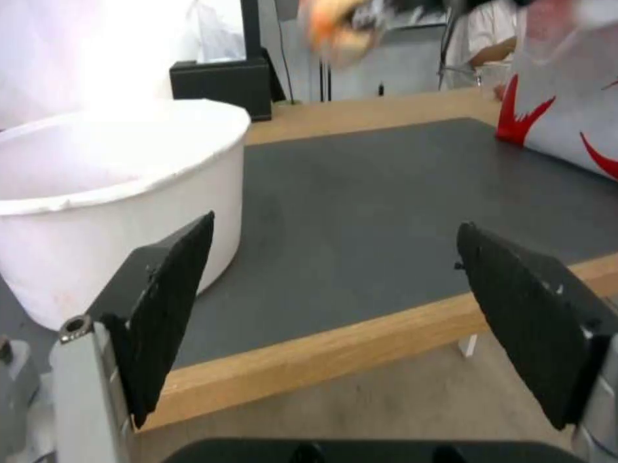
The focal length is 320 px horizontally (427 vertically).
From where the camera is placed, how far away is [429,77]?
3518 mm

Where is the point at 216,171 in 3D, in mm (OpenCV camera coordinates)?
(-69, -33, 237)

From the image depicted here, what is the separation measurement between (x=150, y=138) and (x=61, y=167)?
0.295ft

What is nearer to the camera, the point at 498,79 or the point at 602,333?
the point at 602,333

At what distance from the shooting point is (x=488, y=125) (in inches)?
24.36

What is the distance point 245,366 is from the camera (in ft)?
0.710

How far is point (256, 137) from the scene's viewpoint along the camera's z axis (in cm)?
60.9

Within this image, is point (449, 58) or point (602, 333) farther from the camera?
point (449, 58)

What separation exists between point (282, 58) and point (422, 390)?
2.611 metres

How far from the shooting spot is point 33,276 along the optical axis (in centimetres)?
21.1

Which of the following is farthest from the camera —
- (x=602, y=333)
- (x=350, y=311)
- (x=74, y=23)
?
(x=74, y=23)

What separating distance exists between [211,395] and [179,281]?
14.0 centimetres

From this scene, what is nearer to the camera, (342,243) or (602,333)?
(602,333)

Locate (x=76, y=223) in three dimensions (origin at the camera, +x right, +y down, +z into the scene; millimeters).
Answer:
(-139, -4, 188)

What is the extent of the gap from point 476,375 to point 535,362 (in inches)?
48.76

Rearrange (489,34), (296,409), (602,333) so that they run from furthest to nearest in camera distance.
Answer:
1. (489,34)
2. (296,409)
3. (602,333)

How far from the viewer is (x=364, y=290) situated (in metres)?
0.265

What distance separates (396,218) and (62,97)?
2.572 feet

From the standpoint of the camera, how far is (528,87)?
462 mm

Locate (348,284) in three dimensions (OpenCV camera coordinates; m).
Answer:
(0.034, 0.034, 0.270)

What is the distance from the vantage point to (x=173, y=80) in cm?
63.7

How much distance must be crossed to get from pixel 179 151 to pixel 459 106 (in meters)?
0.646

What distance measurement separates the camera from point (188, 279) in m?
0.108
